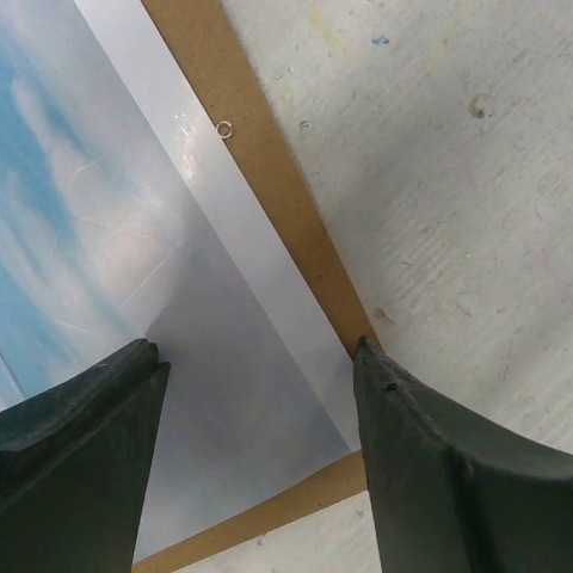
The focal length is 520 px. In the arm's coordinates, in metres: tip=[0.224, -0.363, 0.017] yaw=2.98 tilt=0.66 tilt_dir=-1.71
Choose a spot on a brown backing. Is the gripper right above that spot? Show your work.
Brown backing: at (223, 71)
Spot straight below the gripper: (254, 347)
Error right in the picture ≈ -0.007 m
Error up in the picture ≈ 0.077 m
Picture right, in the arm's axes = (cos(yaw), sin(yaw)) = (cos(2.98), sin(2.98)) = (-0.987, 0.161)
Picture up, in the arm's axes = (-sin(yaw), cos(yaw)) = (-0.161, -0.987)
Move = error right · picture right + error up · picture up = -0.007 · (-0.987, 0.161) + 0.077 · (-0.161, -0.987) = (-0.005, -0.077) m
Goal = tip + move = (0.224, -0.363) + (-0.005, -0.077) = (0.219, -0.440) m
Distance to move = √((-0.005)² + (-0.077)²) = 0.077 m
Lined up (within 0.02 m)? 0.077 ≥ 0.02, so no
